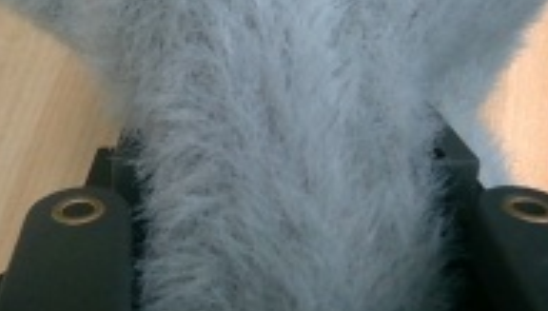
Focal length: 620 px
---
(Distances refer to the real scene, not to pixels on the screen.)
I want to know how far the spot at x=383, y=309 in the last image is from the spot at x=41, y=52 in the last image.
110 millimetres
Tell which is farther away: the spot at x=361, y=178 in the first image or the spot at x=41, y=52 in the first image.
the spot at x=41, y=52 in the first image
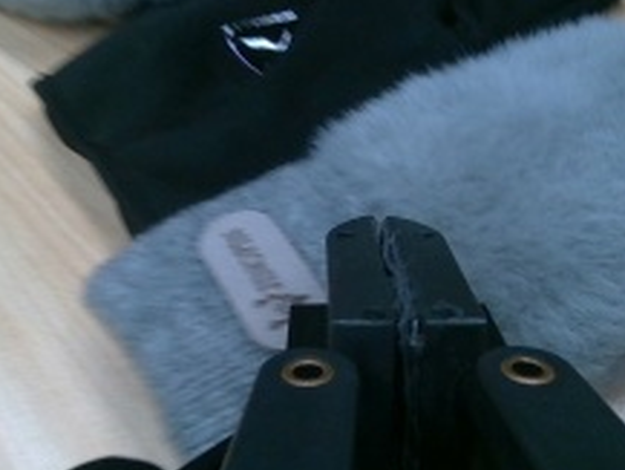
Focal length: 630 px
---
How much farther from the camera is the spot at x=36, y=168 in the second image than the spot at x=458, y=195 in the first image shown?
102 millimetres
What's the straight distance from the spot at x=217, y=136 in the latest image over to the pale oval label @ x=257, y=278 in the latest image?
61 millimetres
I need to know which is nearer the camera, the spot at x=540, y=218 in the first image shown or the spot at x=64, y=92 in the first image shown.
the spot at x=540, y=218 in the first image shown
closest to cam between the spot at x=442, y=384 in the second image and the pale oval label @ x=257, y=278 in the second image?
the spot at x=442, y=384 in the second image
